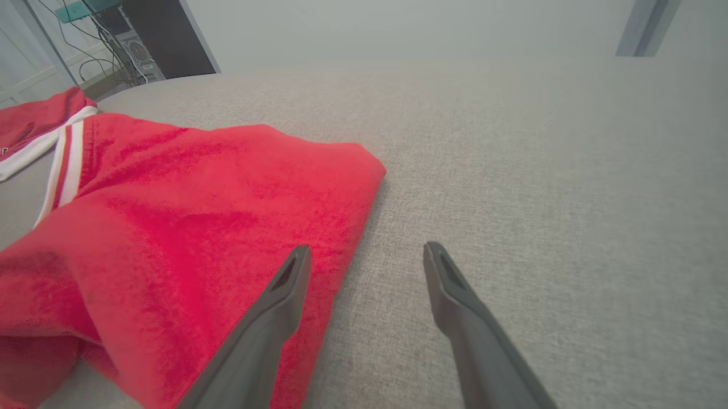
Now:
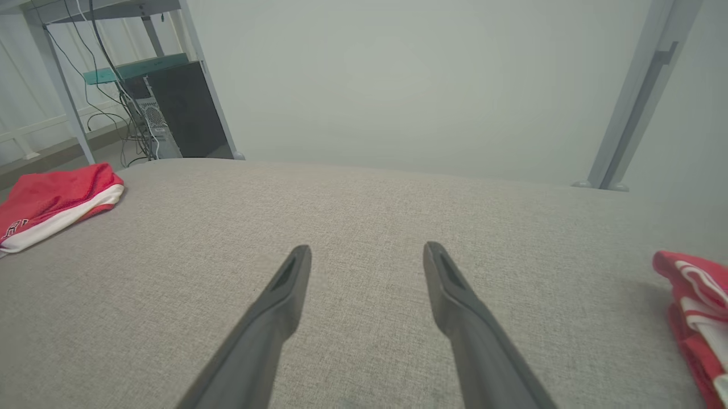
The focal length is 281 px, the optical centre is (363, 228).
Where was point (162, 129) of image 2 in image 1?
[150, 65]
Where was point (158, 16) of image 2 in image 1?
out of view
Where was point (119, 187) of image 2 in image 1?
[92, 109]
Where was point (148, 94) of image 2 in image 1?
[127, 27]
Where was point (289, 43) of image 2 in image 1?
out of view
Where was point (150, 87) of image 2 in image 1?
[127, 19]
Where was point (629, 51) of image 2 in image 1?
out of view
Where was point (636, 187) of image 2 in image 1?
[679, 50]
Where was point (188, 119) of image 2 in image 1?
[174, 50]
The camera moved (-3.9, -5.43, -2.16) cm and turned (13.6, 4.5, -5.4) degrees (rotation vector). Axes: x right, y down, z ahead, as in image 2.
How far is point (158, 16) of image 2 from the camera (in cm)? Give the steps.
Same point in image 1: out of view, so can't triangulate
Estimated depth: about 154.6 cm
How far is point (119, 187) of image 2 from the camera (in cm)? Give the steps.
Same point in image 1: (92, 109)
Lens distortion: too large to triangulate
Estimated depth: about 39.4 cm
